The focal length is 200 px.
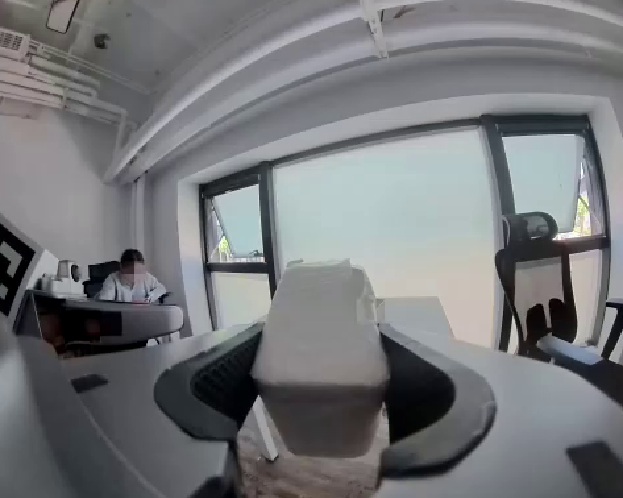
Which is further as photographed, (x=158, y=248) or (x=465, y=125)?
(x=158, y=248)

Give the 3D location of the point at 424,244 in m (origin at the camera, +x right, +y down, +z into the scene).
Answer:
(0.738, -0.022, 1.190)

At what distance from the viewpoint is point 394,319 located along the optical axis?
698mm

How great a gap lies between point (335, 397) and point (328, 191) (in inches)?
57.72

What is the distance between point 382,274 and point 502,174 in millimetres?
1006

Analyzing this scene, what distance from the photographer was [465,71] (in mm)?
646

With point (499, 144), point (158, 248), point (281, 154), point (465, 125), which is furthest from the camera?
point (158, 248)

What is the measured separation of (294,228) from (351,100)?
3.296ft

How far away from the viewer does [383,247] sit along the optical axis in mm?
1310

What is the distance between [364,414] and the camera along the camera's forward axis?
0.259 feet

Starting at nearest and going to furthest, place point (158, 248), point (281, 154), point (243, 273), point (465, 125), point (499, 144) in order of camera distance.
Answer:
point (499, 144), point (465, 125), point (281, 154), point (243, 273), point (158, 248)

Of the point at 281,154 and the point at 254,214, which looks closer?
the point at 281,154

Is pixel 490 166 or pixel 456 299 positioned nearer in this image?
pixel 490 166

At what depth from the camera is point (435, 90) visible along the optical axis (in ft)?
2.439

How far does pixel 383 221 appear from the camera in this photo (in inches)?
50.98

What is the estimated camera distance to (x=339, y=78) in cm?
90.8

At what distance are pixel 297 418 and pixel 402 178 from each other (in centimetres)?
140.0

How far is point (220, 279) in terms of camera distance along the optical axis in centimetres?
204.3

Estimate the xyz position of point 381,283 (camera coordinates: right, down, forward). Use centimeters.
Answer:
(48.3, 24.8, 134.0)

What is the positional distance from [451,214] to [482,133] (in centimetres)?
57.4

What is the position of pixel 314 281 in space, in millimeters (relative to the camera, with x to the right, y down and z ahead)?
(1, 17, 103)

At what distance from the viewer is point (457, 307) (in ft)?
3.690

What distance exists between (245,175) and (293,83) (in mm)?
933
